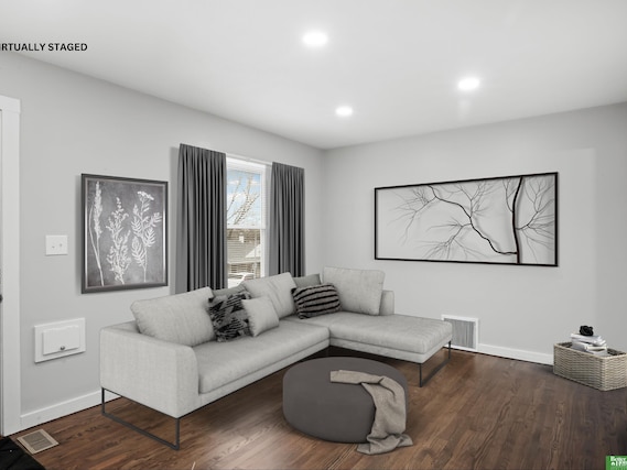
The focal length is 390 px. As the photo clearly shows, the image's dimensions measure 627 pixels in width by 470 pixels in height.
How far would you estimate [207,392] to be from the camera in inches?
98.4

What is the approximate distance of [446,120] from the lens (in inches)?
170

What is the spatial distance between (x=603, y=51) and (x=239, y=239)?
11.9ft

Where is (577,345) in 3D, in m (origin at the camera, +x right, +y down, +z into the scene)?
(2.39, 1.00, 3.59)

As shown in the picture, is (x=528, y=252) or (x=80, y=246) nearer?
(x=80, y=246)

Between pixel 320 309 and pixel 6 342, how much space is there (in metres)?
2.63

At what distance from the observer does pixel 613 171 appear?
379 centimetres

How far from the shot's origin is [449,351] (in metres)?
4.15

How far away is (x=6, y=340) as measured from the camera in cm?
260

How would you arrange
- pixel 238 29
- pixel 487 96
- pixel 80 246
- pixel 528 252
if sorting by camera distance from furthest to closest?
pixel 528 252 → pixel 487 96 → pixel 80 246 → pixel 238 29

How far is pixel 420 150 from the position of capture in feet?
16.1

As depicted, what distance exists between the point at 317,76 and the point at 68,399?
312 cm

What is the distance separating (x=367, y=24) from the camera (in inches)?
92.1

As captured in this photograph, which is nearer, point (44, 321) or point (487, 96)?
point (44, 321)

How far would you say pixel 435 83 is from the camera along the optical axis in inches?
128

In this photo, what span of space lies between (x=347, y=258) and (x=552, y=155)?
107 inches

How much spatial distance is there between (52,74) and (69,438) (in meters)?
2.56

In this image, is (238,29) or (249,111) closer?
(238,29)

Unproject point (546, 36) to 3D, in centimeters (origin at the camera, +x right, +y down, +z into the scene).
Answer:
(147, -125, 250)

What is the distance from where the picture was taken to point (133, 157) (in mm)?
3359

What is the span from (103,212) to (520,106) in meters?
3.91

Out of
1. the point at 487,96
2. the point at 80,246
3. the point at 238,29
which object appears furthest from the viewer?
the point at 487,96

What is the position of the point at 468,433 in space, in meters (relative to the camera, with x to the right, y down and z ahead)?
(1.02, 1.31, 2.60)
